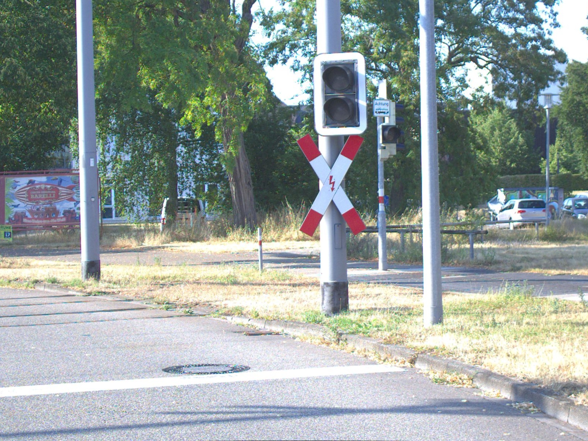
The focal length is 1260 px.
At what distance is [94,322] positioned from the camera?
16.3 m

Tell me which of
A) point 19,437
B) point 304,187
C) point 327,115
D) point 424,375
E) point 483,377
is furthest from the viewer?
point 304,187

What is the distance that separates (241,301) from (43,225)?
23310 millimetres

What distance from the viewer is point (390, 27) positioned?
39.7 metres

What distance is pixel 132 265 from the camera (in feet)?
95.4

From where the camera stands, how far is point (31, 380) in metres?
10.8

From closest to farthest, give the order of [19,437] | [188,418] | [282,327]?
[19,437] < [188,418] < [282,327]

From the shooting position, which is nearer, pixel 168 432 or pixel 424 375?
pixel 168 432

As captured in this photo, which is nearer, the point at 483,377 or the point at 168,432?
the point at 168,432

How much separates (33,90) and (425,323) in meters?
15.3

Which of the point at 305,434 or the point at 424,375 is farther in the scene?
the point at 424,375

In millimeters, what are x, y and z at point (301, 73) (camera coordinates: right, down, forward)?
(264, -4950, 42577)

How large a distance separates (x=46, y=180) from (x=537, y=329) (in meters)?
30.2

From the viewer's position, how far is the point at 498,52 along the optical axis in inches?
1827

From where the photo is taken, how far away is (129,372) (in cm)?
1137

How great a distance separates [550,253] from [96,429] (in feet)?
72.7

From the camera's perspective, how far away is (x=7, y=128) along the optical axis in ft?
90.4

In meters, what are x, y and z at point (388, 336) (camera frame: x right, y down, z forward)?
(0.97, 1.18, 12.93)

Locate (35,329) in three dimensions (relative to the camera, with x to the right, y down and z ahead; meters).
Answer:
(-3.14, 1.32, 15.33)

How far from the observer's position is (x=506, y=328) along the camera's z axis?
13461mm

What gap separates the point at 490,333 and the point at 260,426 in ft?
16.8

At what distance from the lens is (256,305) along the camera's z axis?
18.0 metres

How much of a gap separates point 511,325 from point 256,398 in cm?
493
